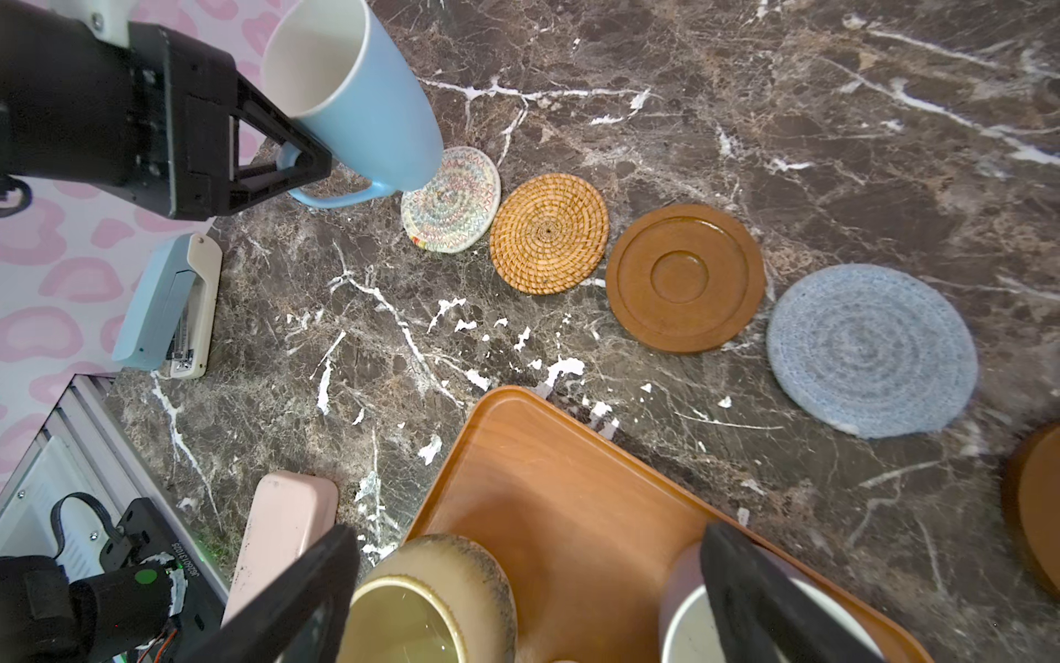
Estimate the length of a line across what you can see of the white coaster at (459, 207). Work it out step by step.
True span: about 10.4 cm
Edge pixels: (414, 243), (493, 163)
Span in pixels = sqrt((493 - 414)^2 + (243 - 163)^2) = 112 px
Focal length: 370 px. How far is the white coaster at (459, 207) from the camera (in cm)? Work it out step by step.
Depth = focal length * true span / span in pixels = 370 * 10.4 / 112 = 34.4 cm
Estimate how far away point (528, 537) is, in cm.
27.3
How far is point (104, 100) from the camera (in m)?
0.14
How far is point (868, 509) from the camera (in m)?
0.22
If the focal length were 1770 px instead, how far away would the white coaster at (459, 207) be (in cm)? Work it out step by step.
Depth = focal length * true span / span in pixels = 1770 * 10.4 / 112 = 164.4 cm
